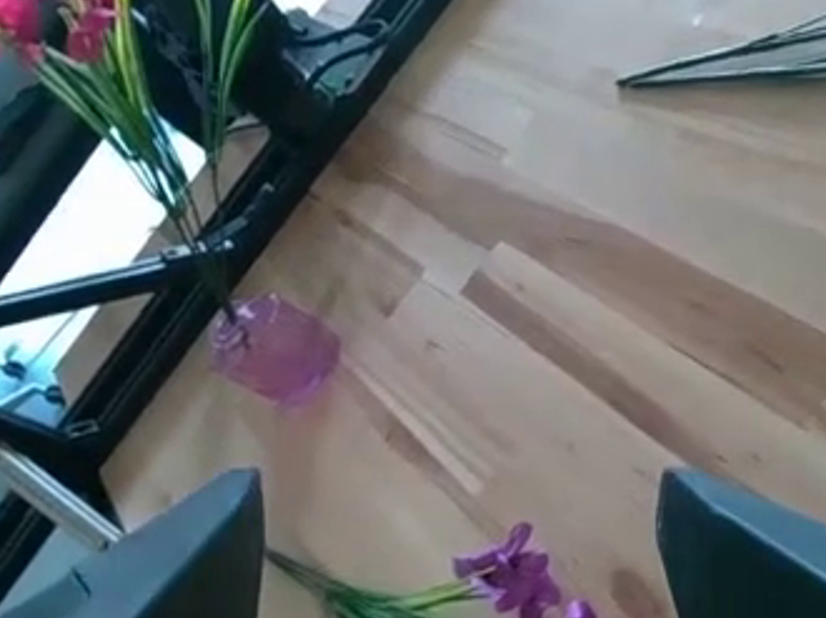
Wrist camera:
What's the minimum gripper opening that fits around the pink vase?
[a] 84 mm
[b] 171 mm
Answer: [a] 84 mm
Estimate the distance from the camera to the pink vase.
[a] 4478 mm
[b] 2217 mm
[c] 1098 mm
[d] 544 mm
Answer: [d] 544 mm
